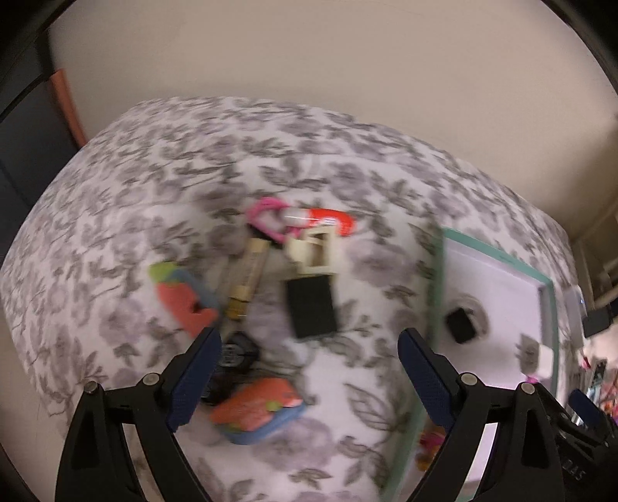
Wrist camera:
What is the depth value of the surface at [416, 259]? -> approx. 9.8 inches
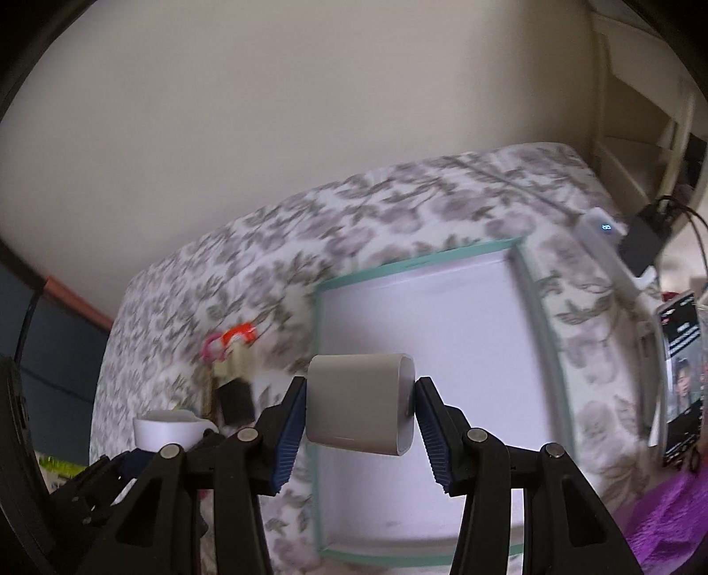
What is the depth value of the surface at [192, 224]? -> approx. 22.1 inches
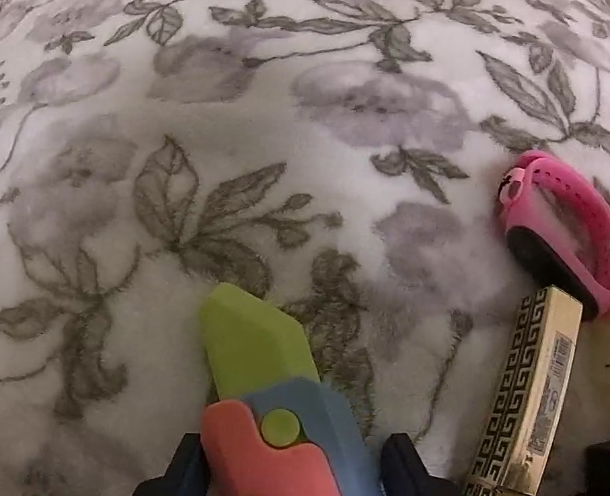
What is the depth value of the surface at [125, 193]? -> approx. 5.9 inches
